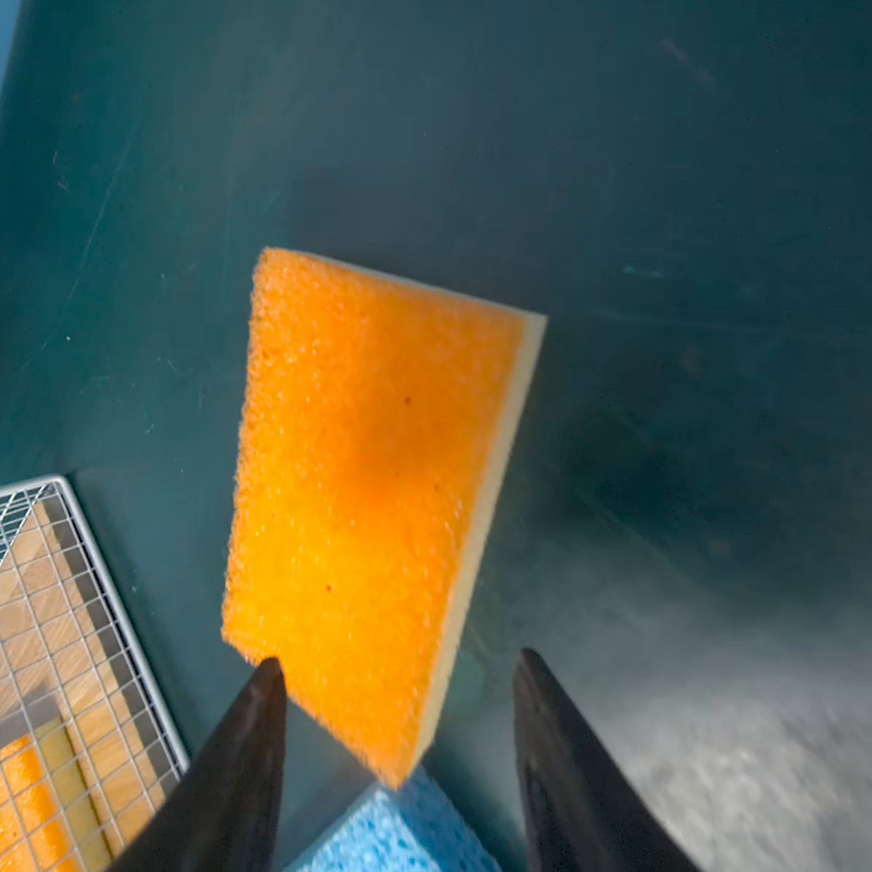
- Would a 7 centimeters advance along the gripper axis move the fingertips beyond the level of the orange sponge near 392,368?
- yes
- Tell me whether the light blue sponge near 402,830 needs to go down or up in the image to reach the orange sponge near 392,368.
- up
